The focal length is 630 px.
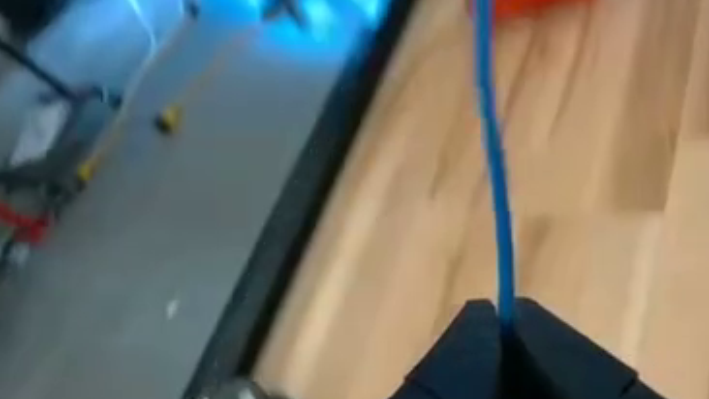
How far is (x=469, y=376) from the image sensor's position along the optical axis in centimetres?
7.2

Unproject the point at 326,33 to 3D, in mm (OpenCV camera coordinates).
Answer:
(-103, -659, 2570)

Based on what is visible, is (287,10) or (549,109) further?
(287,10)

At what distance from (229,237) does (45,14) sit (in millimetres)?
3451

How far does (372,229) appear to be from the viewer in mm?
483

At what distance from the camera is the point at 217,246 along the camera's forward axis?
7.028 ft

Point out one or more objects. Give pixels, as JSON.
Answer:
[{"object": "blue cord", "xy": [483, 101]}]

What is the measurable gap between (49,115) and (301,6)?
1.412 meters

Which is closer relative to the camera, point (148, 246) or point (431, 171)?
point (431, 171)

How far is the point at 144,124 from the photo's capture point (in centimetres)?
304.8

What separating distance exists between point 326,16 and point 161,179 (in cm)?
93.9

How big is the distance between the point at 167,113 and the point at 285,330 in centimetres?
265.8

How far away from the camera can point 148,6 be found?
13.012 feet

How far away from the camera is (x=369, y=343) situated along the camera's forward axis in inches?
16.62

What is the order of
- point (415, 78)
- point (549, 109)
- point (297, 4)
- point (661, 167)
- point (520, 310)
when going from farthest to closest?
1. point (297, 4)
2. point (415, 78)
3. point (549, 109)
4. point (661, 167)
5. point (520, 310)

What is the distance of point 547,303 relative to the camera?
1.173 ft

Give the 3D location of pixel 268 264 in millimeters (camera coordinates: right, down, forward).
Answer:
(-66, 52, 508)

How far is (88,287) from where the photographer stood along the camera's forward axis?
8.205 ft
